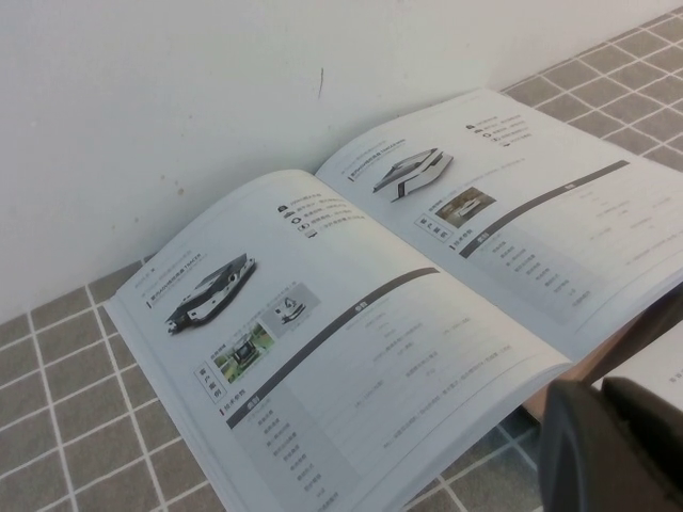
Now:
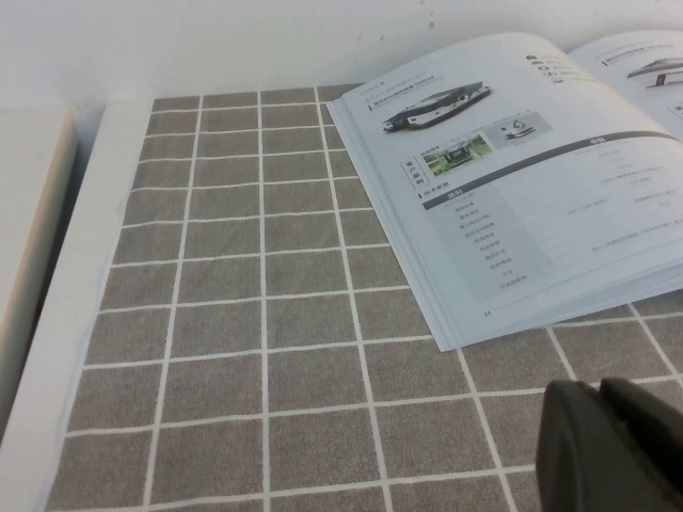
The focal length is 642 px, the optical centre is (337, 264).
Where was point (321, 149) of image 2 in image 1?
[112, 373]
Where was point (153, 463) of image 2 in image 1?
out of view
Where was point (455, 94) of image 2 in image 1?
[224, 274]
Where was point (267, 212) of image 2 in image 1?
[76, 487]
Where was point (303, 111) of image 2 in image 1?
[82, 324]
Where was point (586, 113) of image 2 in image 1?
[345, 273]
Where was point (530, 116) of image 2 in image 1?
[298, 290]
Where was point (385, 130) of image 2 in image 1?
[170, 332]
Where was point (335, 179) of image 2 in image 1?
[136, 410]
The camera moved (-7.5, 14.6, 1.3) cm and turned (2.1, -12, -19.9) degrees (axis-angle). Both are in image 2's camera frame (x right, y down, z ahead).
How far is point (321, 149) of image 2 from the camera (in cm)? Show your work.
Match in image 1: (112, 373)
Lens distortion: small
With the camera's turn undone = (112, 373) rotated by (-2.1, 12, 19.9) degrees = (225, 334)
Parallax in y = 334 − 149 = 185 px
Pixels from centre = 334 − 264 = 70 px
Depth = (focal length × move down − pixels from centre × move ahead) ÷ parallax = (642 × 14.6 − 70 × 1.3) ÷ 185 = (9373.2 − 91) ÷ 185 = 9282.2 ÷ 185 = 50.2 cm
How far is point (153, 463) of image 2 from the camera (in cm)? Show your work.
Match in image 1: out of view, so can't triangulate
Depth by eye ≈ 29.3 cm
